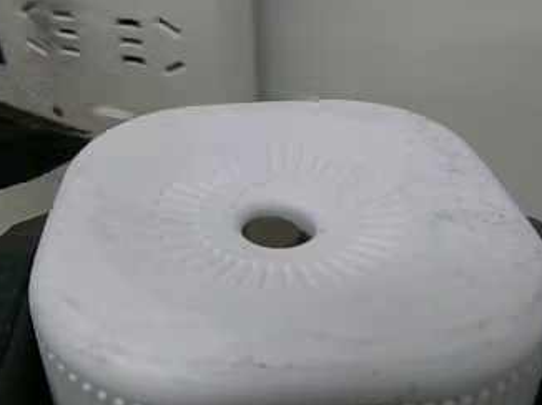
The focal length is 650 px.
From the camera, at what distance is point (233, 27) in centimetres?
20.3

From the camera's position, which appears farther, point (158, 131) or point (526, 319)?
point (158, 131)

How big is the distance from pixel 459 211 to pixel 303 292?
2.4 cm

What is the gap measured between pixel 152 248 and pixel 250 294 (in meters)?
0.013

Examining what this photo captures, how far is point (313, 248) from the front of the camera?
72 millimetres

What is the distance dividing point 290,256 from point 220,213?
1.1 centimetres

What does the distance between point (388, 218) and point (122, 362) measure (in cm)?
3.4

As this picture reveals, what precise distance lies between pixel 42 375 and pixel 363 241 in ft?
0.125

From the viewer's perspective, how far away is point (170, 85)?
0.710ft

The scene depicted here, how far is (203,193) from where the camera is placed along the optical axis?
0.080 metres

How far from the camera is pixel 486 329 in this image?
0.063m

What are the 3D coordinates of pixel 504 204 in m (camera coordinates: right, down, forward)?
(0.027, 0.000, 0.079)

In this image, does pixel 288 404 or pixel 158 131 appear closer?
pixel 288 404

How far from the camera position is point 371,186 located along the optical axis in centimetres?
8.2

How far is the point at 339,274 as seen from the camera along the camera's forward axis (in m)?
0.068

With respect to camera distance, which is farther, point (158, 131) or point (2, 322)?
point (158, 131)

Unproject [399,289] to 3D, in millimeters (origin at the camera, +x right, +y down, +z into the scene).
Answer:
(13, 9, 67)

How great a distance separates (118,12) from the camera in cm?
20.3

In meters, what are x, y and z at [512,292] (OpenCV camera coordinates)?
(0.024, 0.009, 0.067)

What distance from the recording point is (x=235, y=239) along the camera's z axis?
0.073 m
